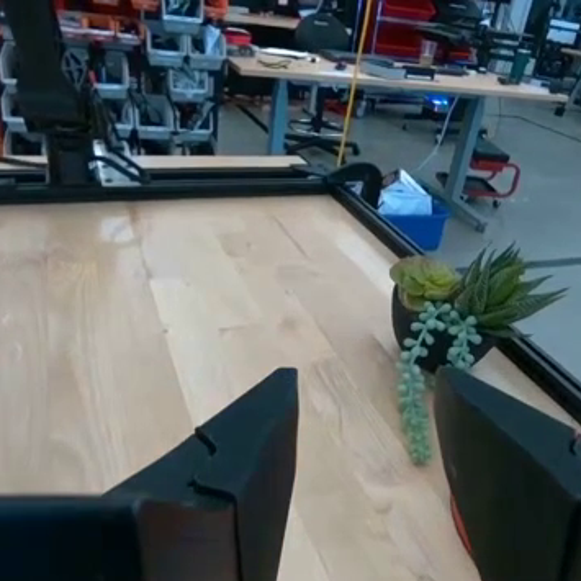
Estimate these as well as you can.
For alignment with the small potted plant, is a left correction of the hand required?
A. No
B. Yes
A
What's the forward offset of the small potted plant from the fingertips along the tool axis?
A. 29.5 centimeters
B. 17.8 centimeters
A
